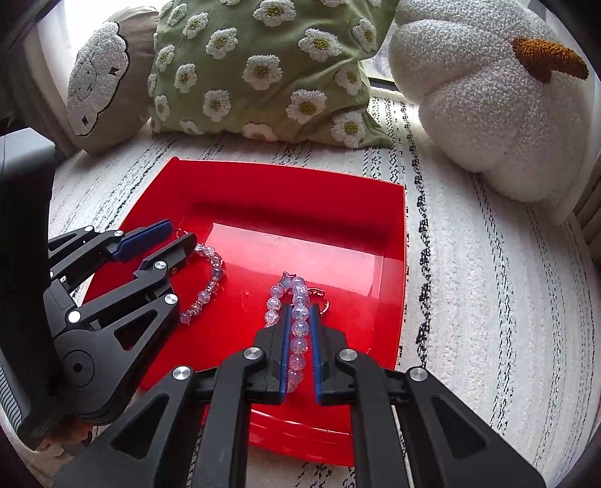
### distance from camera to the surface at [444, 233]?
Approx. 19.4 centimetres.

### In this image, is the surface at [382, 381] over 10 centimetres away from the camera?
No.

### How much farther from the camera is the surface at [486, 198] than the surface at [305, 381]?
Approx. 7.8 centimetres.

